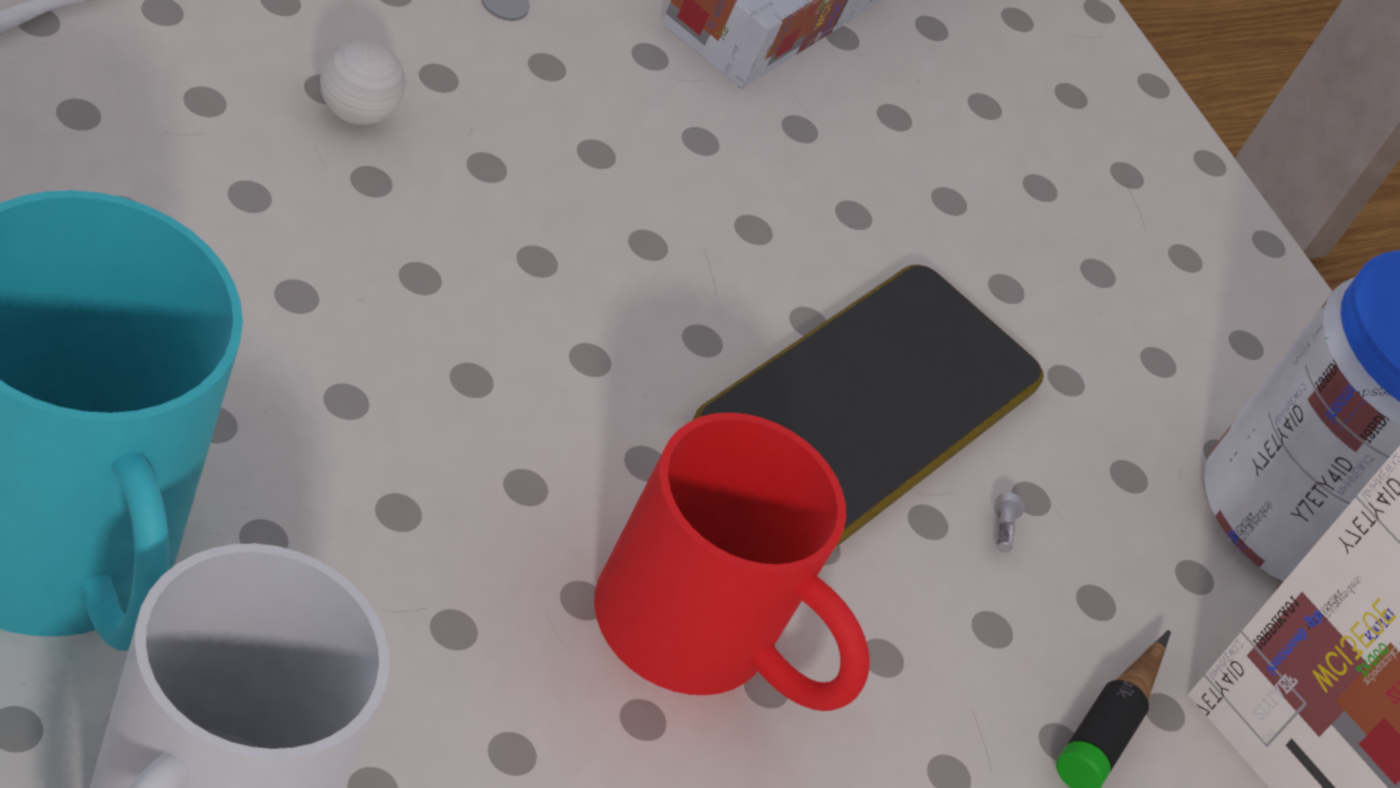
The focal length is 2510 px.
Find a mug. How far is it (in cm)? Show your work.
Location: (715, 596)
Opposite edges: (724, 691), (758, 417)
Size in pixels = √((758 - 724)² + (691 - 417)²) = 276 px
True size ≈ 9.7 cm
Depth = focal length · true size / size in pixels = 2510 · 9.7 / 276 = 88.2 cm
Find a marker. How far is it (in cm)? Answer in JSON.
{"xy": [1111, 722], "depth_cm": 90.7}
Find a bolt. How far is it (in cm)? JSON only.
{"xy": [1007, 515], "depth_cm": 97.0}
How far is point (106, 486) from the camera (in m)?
0.75
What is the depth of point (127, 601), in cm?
81.4
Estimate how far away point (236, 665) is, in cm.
77.5
